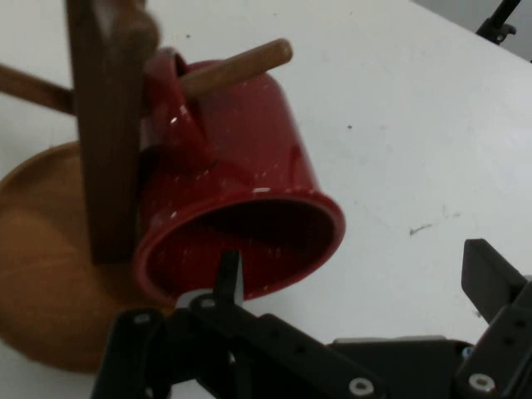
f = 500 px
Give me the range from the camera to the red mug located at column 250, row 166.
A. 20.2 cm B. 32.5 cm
A
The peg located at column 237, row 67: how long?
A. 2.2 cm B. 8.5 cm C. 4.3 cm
C
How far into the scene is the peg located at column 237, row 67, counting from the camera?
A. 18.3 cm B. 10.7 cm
A
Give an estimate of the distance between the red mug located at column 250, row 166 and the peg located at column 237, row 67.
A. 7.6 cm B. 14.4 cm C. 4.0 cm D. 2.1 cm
C
